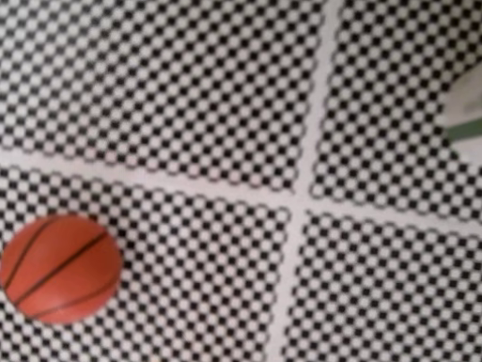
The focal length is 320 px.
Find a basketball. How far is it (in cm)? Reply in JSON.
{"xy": [61, 261], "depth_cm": 15.2}
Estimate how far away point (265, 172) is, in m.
0.203
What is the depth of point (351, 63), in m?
0.194
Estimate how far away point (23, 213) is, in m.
0.207
